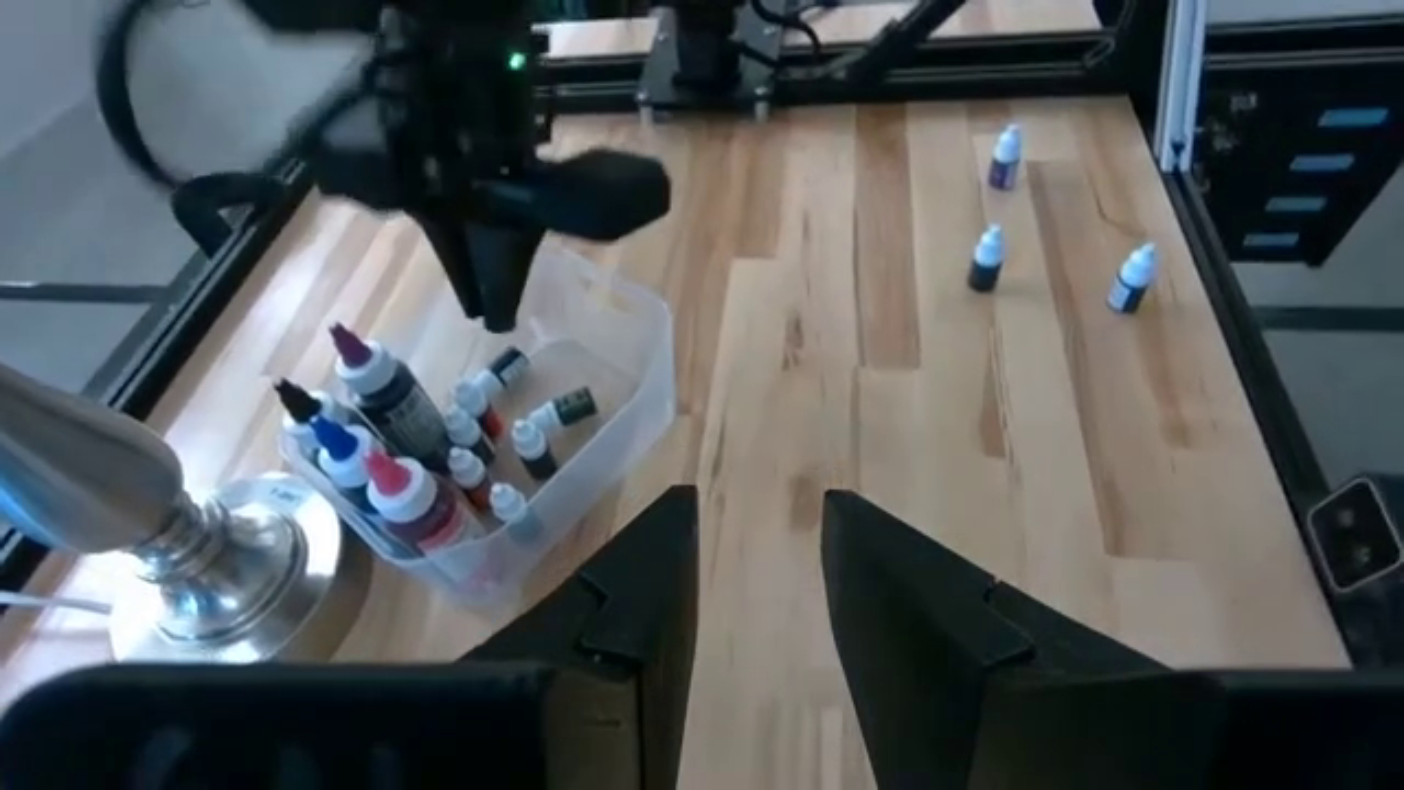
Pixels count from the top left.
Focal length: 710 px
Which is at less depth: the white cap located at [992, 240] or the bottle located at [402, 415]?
bottle
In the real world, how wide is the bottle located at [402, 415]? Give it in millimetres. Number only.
33
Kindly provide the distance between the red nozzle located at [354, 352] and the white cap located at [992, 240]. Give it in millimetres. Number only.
395
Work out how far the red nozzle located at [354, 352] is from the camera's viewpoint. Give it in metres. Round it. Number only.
0.37
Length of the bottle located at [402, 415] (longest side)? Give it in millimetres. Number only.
104
